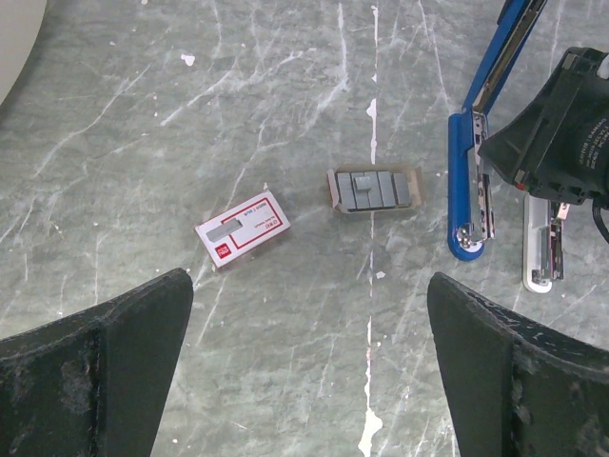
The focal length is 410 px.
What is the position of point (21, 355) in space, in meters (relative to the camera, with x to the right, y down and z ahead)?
(-0.050, 0.022, 0.074)

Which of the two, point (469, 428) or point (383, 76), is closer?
point (469, 428)

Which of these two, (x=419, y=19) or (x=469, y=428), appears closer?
(x=469, y=428)

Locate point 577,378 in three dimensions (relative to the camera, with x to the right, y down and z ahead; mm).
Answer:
(41, 23, 59)

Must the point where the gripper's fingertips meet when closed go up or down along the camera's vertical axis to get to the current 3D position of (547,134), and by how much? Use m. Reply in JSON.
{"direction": "up", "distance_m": 0.082}

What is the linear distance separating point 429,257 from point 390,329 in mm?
79

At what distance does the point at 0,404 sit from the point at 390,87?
1.367 ft

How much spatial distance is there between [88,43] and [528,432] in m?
0.41

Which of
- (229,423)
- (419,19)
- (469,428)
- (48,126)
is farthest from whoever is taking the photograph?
(419,19)

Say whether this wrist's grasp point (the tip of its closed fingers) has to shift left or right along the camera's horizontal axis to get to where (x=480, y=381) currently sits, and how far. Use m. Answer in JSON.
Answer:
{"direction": "right", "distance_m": 0.041}

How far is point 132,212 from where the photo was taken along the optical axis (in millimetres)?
335

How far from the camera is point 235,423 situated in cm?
31.4

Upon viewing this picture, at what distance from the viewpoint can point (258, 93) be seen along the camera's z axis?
0.38m

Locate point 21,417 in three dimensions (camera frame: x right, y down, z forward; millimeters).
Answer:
(-46, 31, 68)

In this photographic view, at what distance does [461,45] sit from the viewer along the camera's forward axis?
1.489ft

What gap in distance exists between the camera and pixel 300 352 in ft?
1.10

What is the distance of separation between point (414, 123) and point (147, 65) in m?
0.26

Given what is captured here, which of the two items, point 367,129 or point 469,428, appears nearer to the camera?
point 469,428

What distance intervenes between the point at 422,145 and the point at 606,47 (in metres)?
0.33

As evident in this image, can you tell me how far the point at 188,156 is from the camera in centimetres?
35.6

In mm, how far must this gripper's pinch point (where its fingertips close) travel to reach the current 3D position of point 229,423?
217

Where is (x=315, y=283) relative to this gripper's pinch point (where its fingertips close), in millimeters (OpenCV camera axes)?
(9, 29, 204)

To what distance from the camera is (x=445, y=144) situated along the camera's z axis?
1.370ft

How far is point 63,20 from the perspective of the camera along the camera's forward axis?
0.36 metres

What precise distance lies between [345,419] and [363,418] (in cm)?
1.5

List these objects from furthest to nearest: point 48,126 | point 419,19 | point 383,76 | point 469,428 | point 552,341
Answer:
point 419,19
point 383,76
point 48,126
point 469,428
point 552,341

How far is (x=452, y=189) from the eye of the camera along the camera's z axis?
1.305 feet
